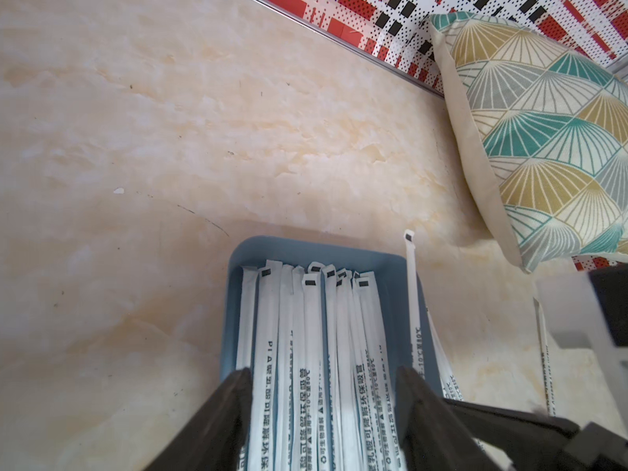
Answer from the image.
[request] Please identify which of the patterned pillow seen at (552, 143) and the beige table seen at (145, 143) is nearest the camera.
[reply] beige table
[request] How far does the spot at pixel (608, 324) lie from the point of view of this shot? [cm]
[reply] 10.8
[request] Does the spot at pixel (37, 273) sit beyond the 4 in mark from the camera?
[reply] yes
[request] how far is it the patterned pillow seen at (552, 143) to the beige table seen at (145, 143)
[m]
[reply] 0.452
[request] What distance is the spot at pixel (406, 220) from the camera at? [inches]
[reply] 13.6
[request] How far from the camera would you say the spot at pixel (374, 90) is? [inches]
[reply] 16.7
